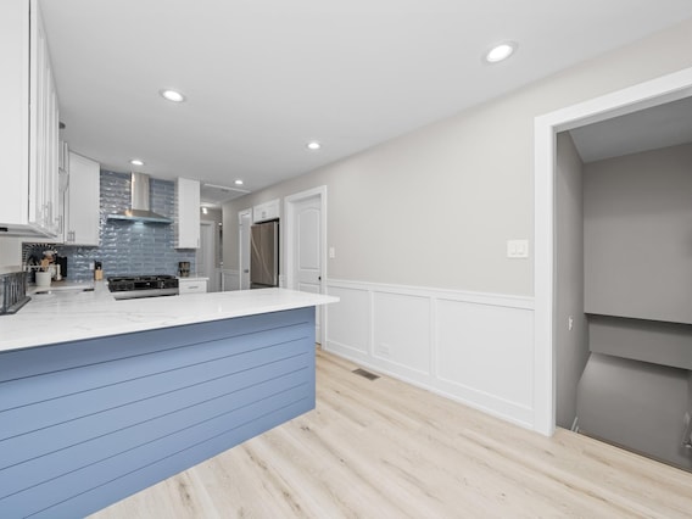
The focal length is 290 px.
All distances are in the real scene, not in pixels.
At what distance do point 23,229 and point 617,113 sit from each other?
362 centimetres

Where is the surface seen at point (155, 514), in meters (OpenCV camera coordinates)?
(-0.92, 1.22, 1.35)

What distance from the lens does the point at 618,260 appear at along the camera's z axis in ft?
12.8

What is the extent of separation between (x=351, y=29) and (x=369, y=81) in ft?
1.62

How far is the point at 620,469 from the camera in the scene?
1814 millimetres

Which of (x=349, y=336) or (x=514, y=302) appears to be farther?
(x=349, y=336)

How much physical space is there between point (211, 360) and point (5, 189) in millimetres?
1259

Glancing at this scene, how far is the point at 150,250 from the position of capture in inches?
172

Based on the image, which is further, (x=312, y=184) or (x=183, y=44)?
(x=312, y=184)

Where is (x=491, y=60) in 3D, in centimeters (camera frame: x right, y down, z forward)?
(90, -124, 189)

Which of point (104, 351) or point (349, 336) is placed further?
point (349, 336)

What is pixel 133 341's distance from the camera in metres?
1.45

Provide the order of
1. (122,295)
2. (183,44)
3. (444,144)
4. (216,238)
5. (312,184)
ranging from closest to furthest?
(183,44) < (444,144) < (122,295) < (312,184) < (216,238)

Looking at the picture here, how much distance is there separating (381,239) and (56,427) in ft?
9.08

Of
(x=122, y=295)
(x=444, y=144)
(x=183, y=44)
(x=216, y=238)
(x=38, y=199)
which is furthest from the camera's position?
(x=216, y=238)

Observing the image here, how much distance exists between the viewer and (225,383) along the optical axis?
1824 millimetres

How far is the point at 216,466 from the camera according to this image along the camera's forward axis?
67.1 inches

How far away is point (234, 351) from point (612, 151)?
4.73 m

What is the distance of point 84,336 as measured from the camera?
3.70ft

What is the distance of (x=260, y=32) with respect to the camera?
1.59 meters

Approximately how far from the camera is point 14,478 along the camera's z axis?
115 centimetres

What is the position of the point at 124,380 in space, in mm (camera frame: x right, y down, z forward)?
(-1130, 617, 1428)

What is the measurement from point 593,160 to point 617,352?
8.64 feet
